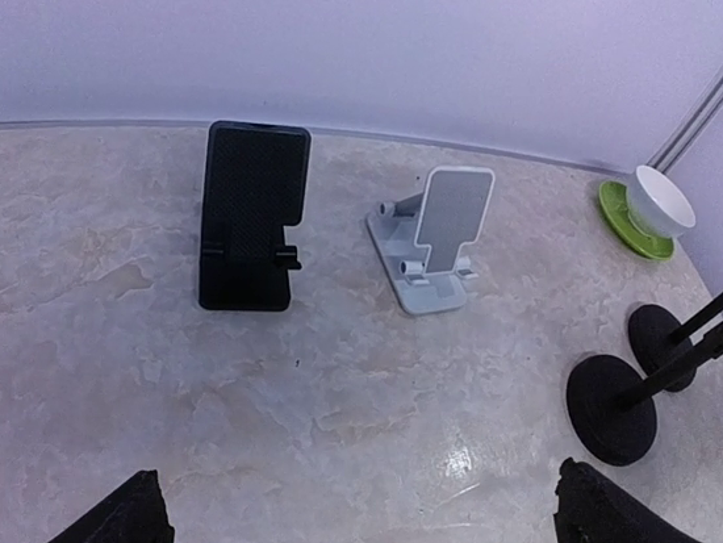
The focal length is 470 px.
Q1. which one closer to camera, the spot at (598,225) or the spot at (479,359)? Reply in plain English.
A1. Closer: the spot at (479,359)

Q2. Can you tell how far the spot at (237,37) is from the camera? Reply in plain English.
A2. Roughly 416 mm.

Q3. Of the two, the spot at (203,360) and the spot at (450,275), which one is farther back? Reply in plain English.
A3. It would be the spot at (450,275).

Q4. i need the depth for the spot at (95,153)
Reply in plain English.
A4. Looks like 387 mm.

Q5. how far is the spot at (450,275) from the spot at (203,360) in real life
Reply in plain English.
A5. Close to 228 mm.

